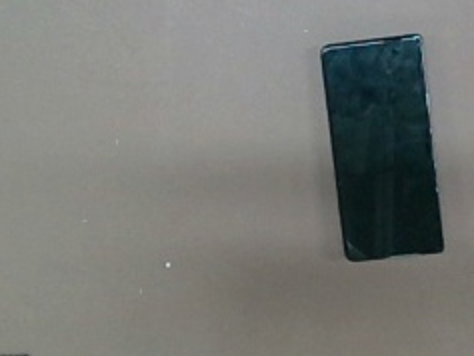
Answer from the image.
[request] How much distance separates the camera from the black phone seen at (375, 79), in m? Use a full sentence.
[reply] The range from the camera to the black phone seen at (375, 79) is 0.54 metres.
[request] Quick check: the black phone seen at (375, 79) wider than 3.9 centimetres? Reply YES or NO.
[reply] YES
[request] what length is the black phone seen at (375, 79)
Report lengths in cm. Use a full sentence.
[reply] The length of the black phone seen at (375, 79) is about 15 centimetres.
